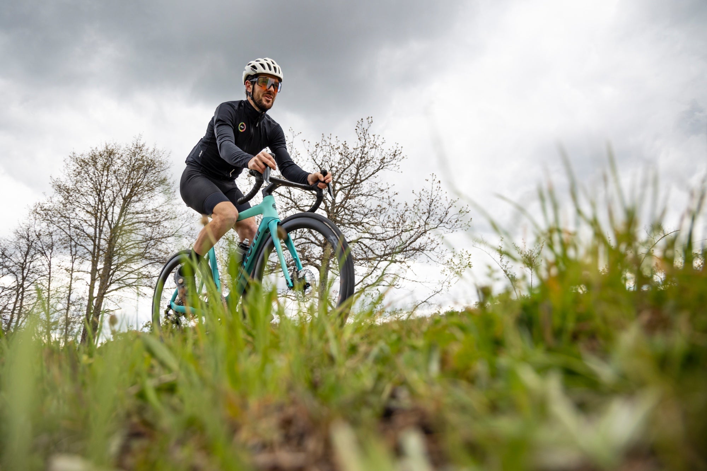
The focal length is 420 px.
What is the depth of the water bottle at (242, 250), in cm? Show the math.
Edge pixels: (246, 238), (239, 262)
Real span ≈ 29.1 cm
Apparent span = √((246 − 239)² + (262 − 238)²) = 25 px
Distance = focal length × real span ÷ apparent span = 420 × 29.1 ÷ 25 = 488.9 cm
